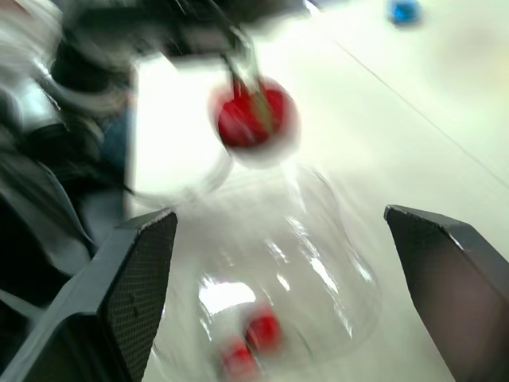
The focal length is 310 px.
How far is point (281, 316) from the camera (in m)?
0.264
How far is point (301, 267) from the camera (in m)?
0.290
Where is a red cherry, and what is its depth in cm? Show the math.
Position in the image: (264, 336)
Edges: (264, 308), (264, 351)
Size in the image = 351 - 308 = 43 px
Real size ~ 3.2 cm
Distance from the camera = focal length * real size / size in the image = 310 * 3.2 / 43 = 23.1 cm
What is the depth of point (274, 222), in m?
0.325
